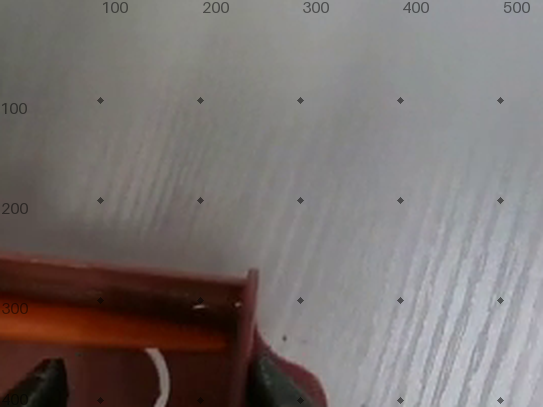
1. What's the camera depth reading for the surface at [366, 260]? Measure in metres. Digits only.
0.189
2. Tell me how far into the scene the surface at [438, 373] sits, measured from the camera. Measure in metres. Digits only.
0.190
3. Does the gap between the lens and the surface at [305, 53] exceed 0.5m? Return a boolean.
False
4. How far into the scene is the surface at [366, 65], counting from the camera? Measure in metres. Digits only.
0.188
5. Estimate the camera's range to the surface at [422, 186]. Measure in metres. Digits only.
0.189
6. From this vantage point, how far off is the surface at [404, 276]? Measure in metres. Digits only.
0.189
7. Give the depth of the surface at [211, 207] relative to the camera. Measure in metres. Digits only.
0.189
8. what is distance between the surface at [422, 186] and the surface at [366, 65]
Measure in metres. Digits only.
0.031
